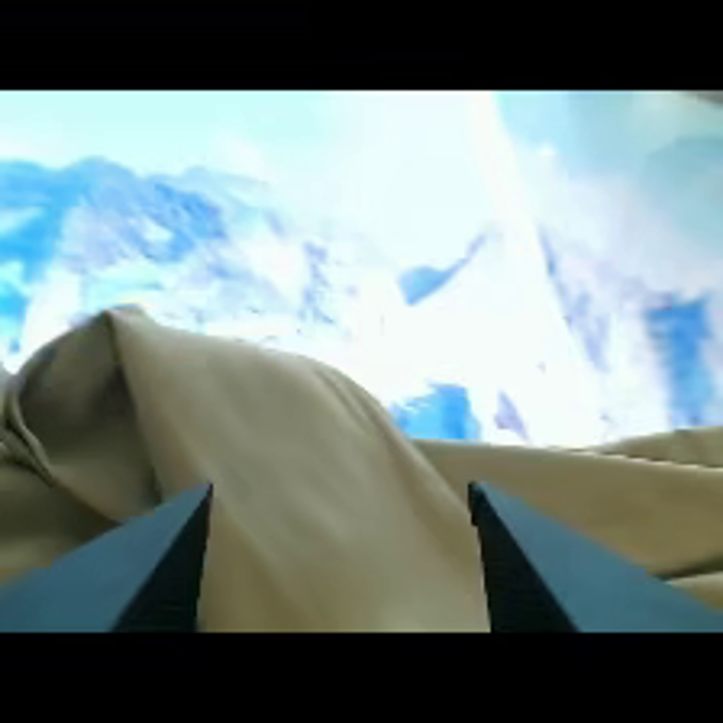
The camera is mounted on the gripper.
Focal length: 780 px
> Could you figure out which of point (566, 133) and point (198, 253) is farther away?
point (566, 133)
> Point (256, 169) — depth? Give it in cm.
50 centimetres
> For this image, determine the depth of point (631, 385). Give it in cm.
54 centimetres
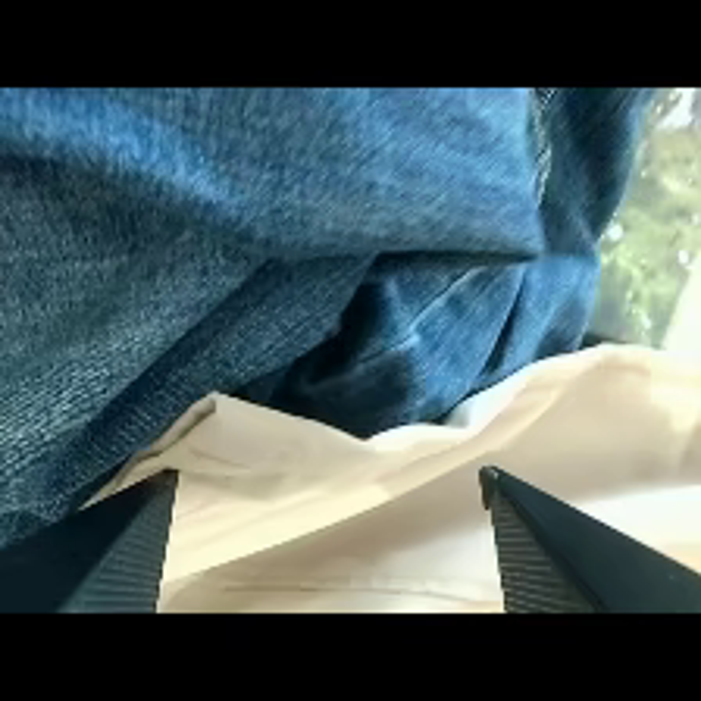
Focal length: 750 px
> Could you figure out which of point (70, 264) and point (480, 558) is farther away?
point (480, 558)
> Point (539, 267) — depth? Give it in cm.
26 centimetres
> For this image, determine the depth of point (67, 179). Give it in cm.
13 centimetres
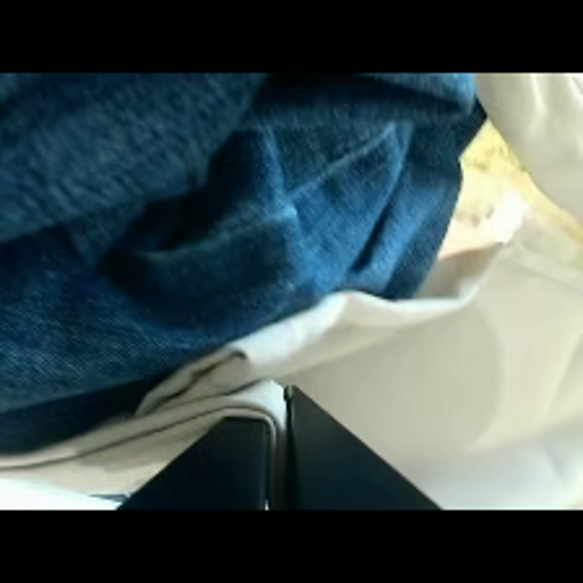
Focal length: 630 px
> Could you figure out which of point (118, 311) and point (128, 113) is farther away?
point (118, 311)
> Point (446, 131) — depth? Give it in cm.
23 centimetres
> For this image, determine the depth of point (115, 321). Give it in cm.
13 centimetres
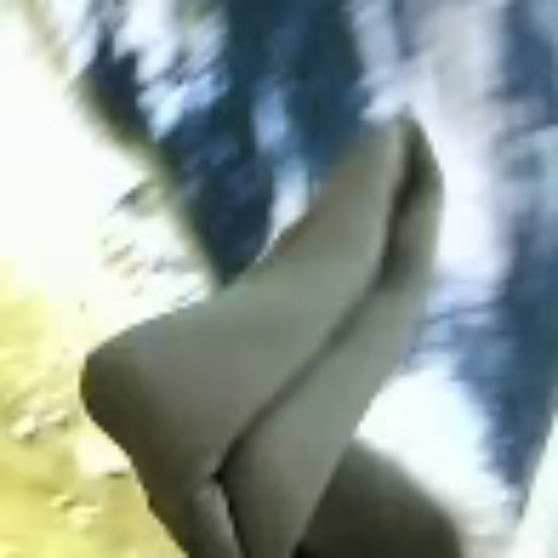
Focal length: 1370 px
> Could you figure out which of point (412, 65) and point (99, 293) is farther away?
point (412, 65)
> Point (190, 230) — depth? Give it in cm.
34 centimetres
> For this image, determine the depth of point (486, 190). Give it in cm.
40 centimetres
